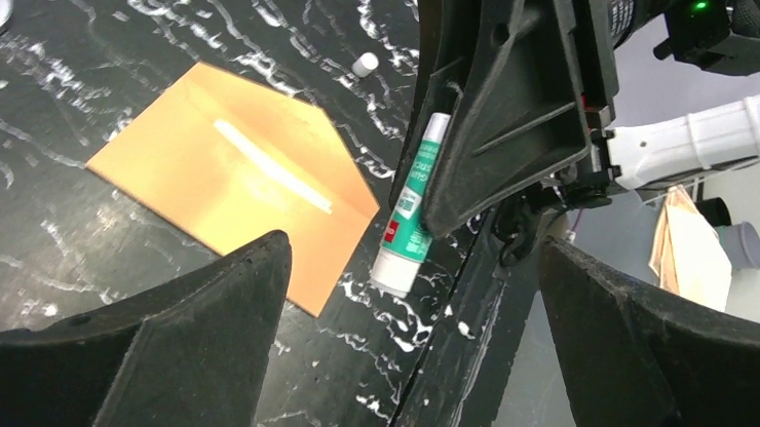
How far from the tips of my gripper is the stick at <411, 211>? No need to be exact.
1 inch.
